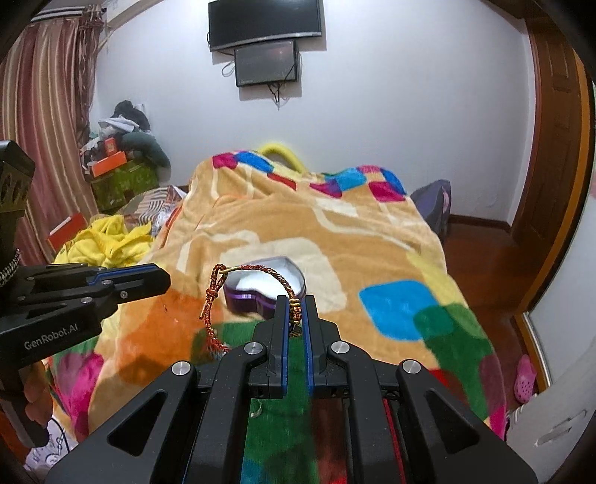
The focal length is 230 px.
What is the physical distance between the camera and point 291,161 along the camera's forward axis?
56.61 inches

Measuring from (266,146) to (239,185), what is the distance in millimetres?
900

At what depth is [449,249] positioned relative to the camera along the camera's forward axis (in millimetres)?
1273

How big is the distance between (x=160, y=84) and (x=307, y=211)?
67.87 inches

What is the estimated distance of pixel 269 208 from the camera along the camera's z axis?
44.1cm

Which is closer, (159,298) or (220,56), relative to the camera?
(159,298)

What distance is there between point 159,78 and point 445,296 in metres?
2.021

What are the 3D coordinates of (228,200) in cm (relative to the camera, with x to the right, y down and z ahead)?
(-17.3, -13.0, 62.8)

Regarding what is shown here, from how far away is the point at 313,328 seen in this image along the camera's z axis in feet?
0.297

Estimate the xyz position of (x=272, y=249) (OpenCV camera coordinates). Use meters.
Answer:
(-0.028, 0.004, 0.373)

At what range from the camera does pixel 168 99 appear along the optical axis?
1282 mm

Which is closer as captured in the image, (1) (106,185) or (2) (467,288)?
(2) (467,288)

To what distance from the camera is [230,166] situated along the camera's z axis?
2.259ft

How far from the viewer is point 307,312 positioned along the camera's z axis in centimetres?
10.4

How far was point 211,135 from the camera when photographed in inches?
56.57

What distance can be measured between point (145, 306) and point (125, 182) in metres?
1.553

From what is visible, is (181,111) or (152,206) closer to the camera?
(152,206)

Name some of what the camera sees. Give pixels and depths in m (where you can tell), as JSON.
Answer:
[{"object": "bracelet", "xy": [253, 274]}, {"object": "blanket", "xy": [335, 231], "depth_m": 0.392}, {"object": "box", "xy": [266, 289], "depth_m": 0.252}]
